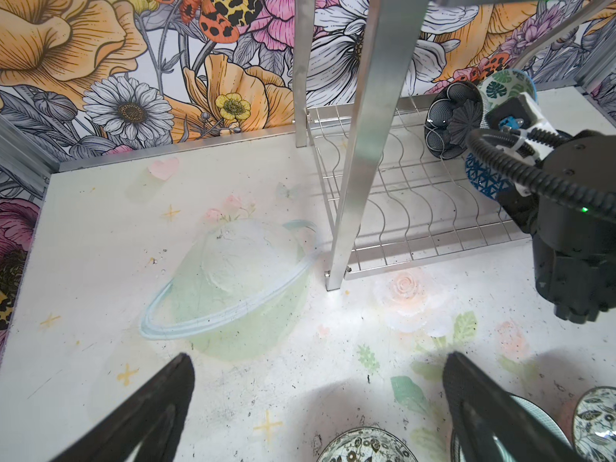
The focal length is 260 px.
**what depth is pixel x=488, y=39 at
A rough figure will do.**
Roughly 48 cm.

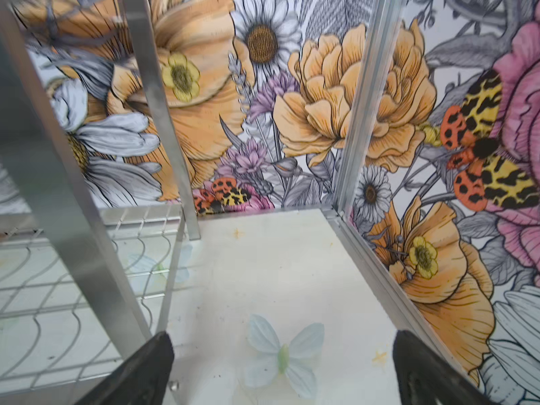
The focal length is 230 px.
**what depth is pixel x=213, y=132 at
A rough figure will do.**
Roughly 45 cm.

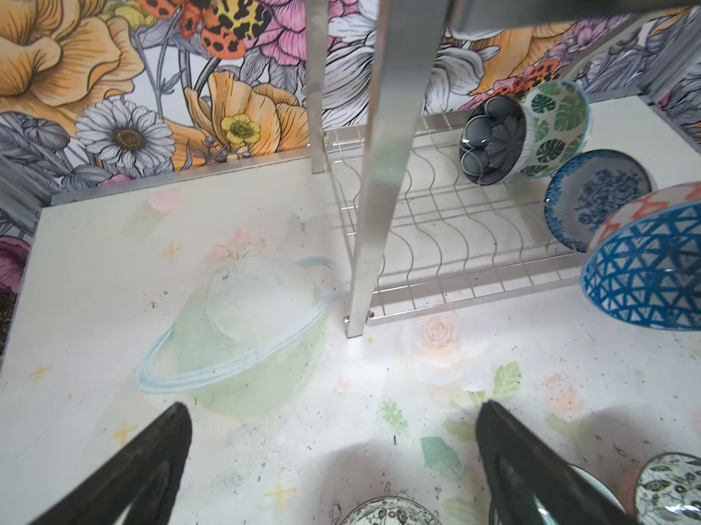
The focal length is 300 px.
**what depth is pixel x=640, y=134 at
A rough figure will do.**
Roughly 57 cm.

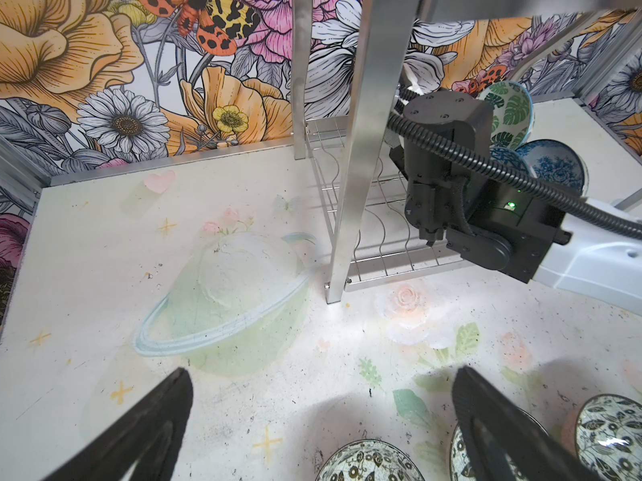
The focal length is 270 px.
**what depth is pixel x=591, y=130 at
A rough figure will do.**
Roughly 57 cm.

